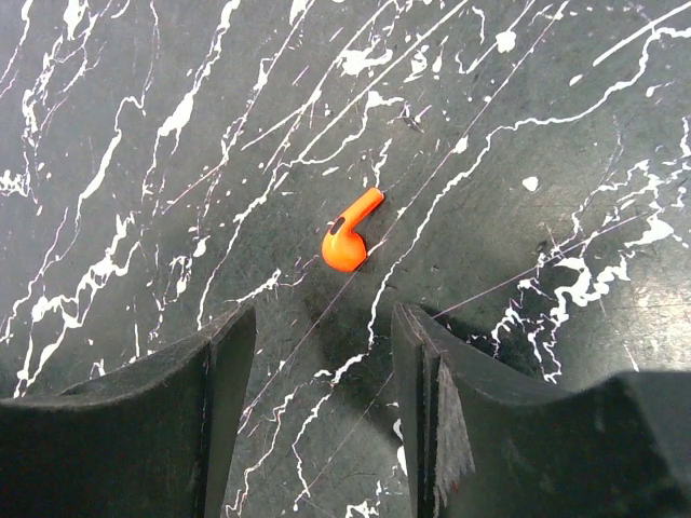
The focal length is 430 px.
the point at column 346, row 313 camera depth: 16.6 cm
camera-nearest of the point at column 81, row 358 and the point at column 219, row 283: the point at column 219, row 283
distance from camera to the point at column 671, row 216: 11.8 cm
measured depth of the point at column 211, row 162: 20.1 cm
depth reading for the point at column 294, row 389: 17.6 cm
